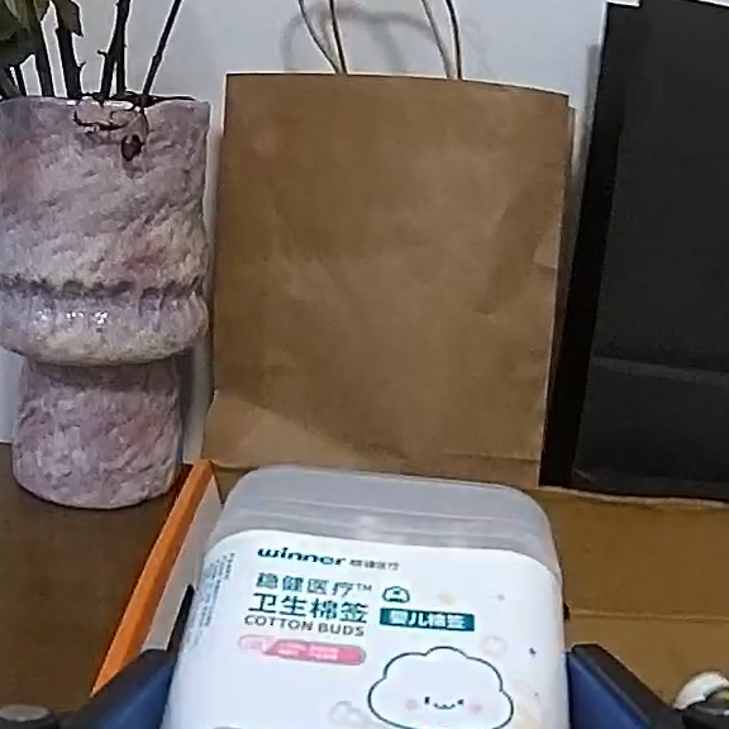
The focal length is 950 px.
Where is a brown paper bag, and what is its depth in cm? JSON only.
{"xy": [390, 214], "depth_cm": 54.7}
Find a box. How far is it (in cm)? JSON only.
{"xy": [679, 585], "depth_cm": 49.3}
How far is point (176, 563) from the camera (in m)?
0.38
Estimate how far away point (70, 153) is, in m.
0.48
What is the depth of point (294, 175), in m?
0.56
